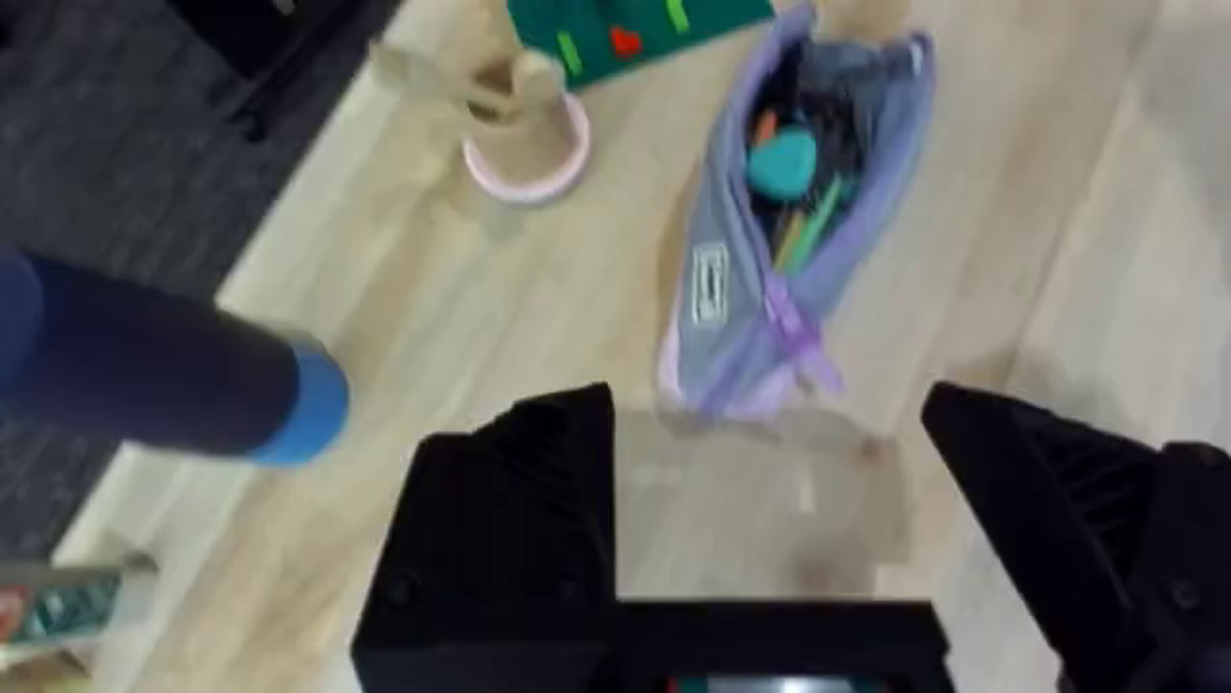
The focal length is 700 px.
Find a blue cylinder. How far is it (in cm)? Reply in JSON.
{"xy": [135, 364], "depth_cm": 27.0}
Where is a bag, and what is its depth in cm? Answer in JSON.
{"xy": [741, 343], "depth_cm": 32.5}
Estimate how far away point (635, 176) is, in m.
0.437
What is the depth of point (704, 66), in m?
0.450
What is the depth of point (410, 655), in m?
0.114
